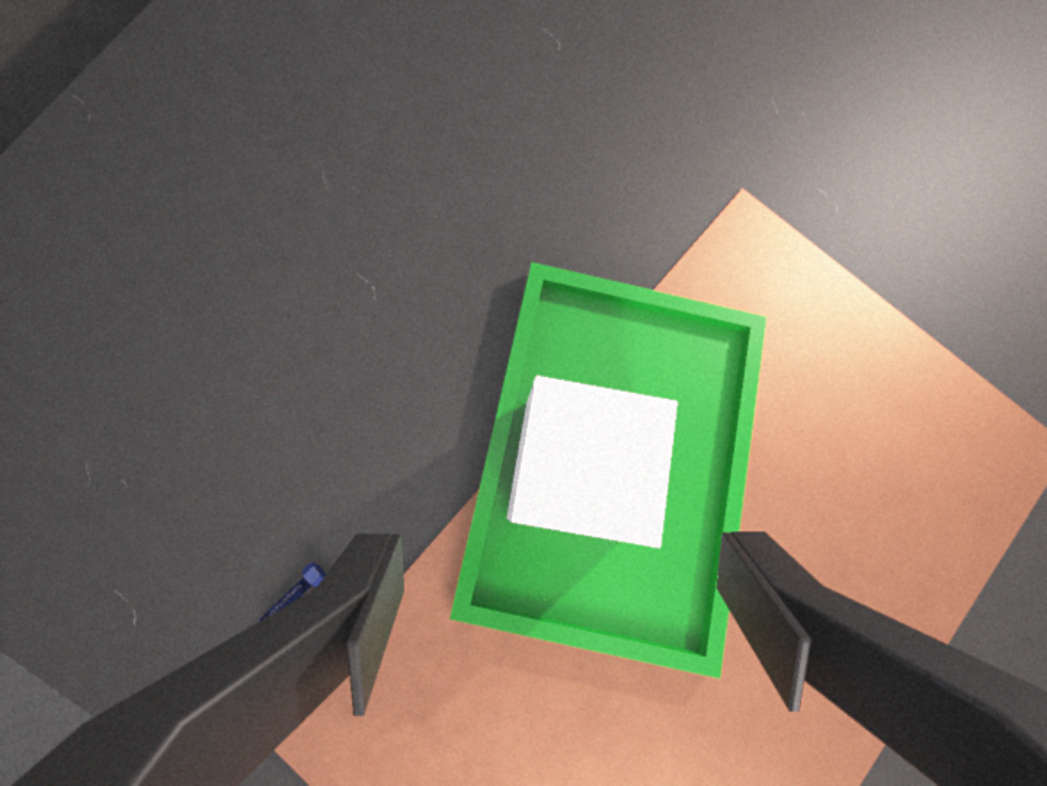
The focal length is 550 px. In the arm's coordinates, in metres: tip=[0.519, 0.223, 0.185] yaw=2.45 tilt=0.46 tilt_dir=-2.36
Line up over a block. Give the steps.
Block: at (594, 462)
Where the gripper would land: (522, 531)
Gap right in the picture ≈ 0.025 m
Gap up in the picture ≈ 0.028 m
Picture right, in the arm's axes = (cos(yaw), sin(yaw)) = (cos(2.45), sin(2.45)) = (-0.770, 0.638)
Picture up, in the arm's axes = (-sin(yaw), cos(yaw)) = (-0.638, -0.770)
Move = gap right × picture right + gap up × picture up = 0.025 × (-0.770, 0.638) + 0.028 × (-0.638, -0.770) = (-0.037, -0.006) m
Goal = tip + move = (0.519, 0.223) + (-0.037, -0.006) = (0.482, 0.217) m
Distance to move = √((-0.037)² + (-0.006)²) = 0.037 m
Already lined up (within 0.02 m)? 0.037 ≥ 0.02, so no
